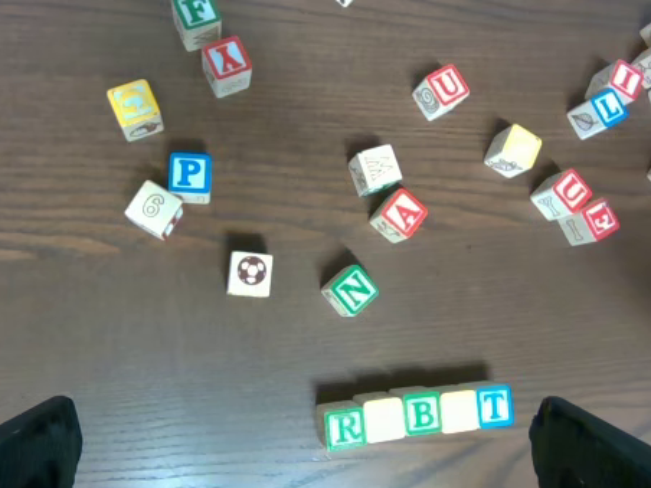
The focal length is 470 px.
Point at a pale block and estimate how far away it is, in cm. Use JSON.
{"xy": [251, 265], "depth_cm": 34.0}
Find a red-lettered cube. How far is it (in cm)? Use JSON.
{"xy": [226, 64], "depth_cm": 35.7}
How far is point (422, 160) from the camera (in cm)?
41.1
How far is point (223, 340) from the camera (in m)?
0.360
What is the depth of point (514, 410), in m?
0.398
